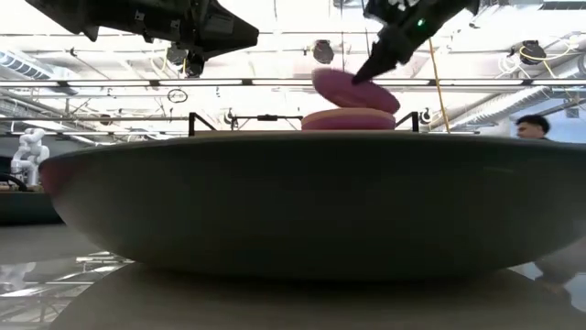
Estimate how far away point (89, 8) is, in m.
0.354
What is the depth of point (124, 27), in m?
0.373
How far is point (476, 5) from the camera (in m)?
0.435
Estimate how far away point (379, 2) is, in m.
0.452
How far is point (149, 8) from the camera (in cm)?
35.7
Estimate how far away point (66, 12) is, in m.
0.368
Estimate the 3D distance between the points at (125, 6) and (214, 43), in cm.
10.8
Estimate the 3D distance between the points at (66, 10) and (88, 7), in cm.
3.8
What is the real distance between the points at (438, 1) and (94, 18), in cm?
47.1
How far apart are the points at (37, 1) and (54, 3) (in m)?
0.018
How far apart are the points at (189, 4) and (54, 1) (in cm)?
17.9
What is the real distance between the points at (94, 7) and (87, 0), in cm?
1.0
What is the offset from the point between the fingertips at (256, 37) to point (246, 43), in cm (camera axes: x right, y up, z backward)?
-1.4, -0.7, -0.5
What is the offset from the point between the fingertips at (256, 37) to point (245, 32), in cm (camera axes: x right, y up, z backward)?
-1.2, -0.3, 2.0
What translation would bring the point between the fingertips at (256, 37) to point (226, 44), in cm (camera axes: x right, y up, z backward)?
-4.2, -0.9, -0.3
